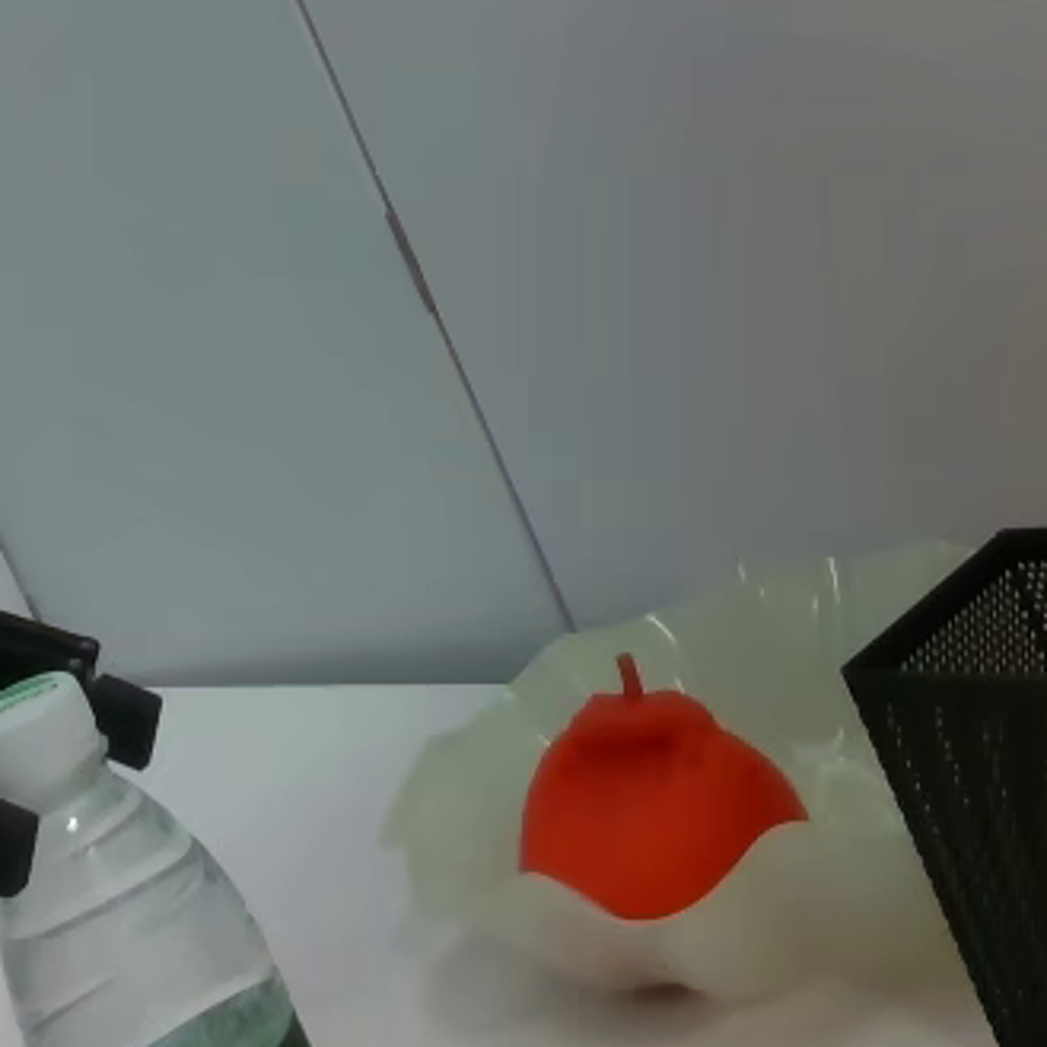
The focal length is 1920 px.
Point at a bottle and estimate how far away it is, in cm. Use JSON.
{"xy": [141, 978], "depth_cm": 44.1}
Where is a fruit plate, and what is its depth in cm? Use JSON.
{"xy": [829, 899], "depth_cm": 50.5}
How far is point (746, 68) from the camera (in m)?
0.664
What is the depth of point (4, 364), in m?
1.054
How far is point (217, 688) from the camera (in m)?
1.011
